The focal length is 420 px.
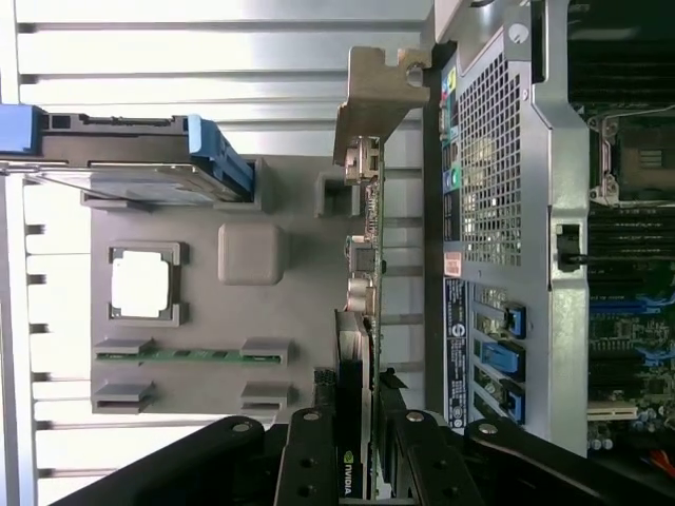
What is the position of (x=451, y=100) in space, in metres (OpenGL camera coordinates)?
(0.083, 0.113, -0.297)

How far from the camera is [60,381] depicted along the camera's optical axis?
33.7 centimetres

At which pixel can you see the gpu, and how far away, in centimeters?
(359, 317), 15.1 centimeters

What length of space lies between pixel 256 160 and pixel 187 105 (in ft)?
0.309

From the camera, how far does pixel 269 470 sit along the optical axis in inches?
3.80

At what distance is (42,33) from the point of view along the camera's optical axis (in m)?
0.330

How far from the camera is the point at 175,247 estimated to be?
31.7 cm

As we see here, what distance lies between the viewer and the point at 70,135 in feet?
0.587

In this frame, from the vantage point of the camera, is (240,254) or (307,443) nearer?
(307,443)

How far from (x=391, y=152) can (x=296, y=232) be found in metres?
0.101

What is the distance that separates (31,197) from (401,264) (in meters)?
0.306

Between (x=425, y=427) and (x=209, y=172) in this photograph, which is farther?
(x=209, y=172)

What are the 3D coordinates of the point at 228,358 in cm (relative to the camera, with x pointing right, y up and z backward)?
(-8.1, -7.6, -31.2)

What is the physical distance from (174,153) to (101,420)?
26.9cm

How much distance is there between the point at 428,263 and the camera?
325mm

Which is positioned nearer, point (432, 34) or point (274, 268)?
point (274, 268)

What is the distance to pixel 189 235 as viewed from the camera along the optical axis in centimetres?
32.8

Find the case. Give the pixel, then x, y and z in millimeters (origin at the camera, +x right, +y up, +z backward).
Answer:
[505,158], at (87, 51, -213)

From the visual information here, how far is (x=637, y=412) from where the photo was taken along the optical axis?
32.6cm
